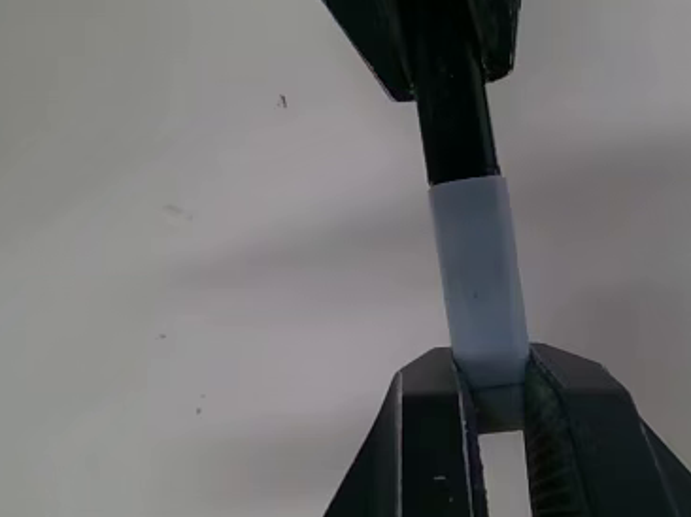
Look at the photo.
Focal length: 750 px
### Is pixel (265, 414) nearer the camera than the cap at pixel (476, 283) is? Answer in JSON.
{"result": false}

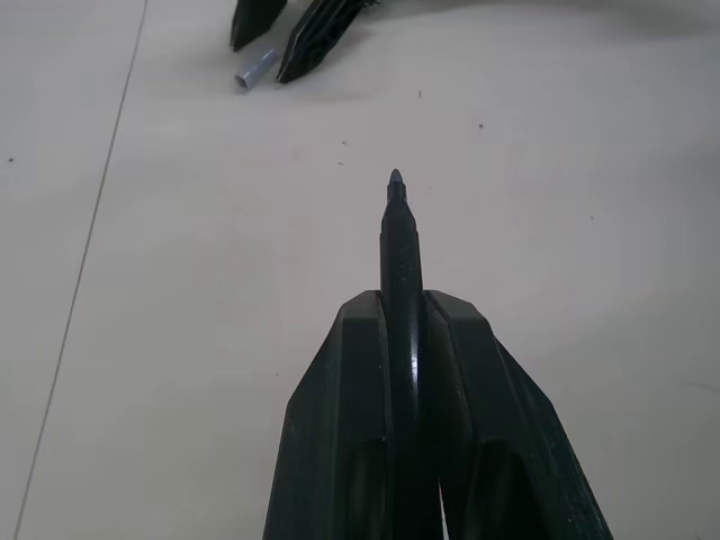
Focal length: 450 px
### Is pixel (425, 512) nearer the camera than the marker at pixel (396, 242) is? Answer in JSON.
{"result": true}

